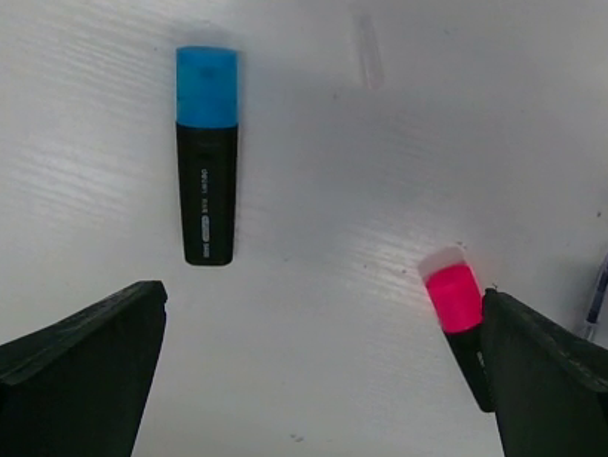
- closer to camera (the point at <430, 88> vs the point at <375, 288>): point at <430, 88>
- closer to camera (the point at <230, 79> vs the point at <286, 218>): point at <230, 79>
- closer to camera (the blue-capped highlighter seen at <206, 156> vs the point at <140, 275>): blue-capped highlighter seen at <206, 156>
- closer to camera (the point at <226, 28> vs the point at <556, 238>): point at <226, 28>
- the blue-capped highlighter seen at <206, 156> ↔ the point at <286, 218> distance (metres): 0.055
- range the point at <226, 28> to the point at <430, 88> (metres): 0.098
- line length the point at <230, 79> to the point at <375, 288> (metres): 0.137
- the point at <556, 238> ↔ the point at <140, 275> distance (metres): 0.225
